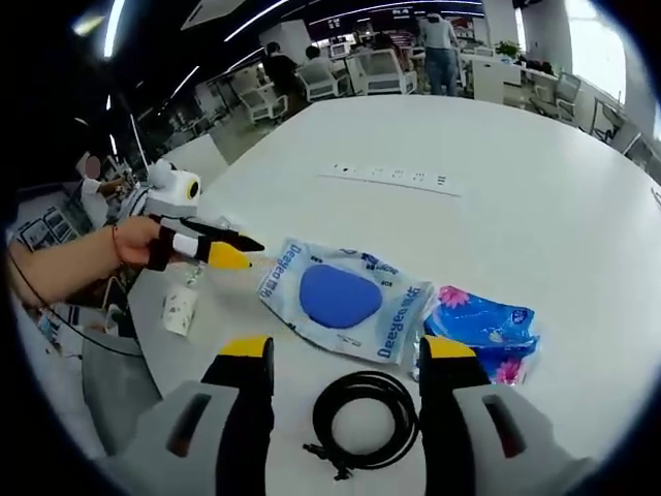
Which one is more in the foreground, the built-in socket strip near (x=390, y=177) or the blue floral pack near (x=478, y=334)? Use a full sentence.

Of the built-in socket strip near (x=390, y=177) and the blue floral pack near (x=478, y=334), the camera is closer to the blue floral pack.

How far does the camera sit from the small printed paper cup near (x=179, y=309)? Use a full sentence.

The scene depth at the small printed paper cup near (x=179, y=309) is 271 millimeters.

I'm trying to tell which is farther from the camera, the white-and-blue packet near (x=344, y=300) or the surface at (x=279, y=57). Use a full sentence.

Comparing how far the white-and-blue packet near (x=344, y=300) and the surface at (x=279, y=57) are from the camera, the farther is the surface at (x=279, y=57).

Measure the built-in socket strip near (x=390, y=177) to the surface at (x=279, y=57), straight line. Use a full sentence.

A string stretched from the built-in socket strip near (x=390, y=177) to the surface at (x=279, y=57) would measure 3644 millimeters.

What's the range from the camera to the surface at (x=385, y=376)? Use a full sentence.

The scene depth at the surface at (x=385, y=376) is 192 millimeters.

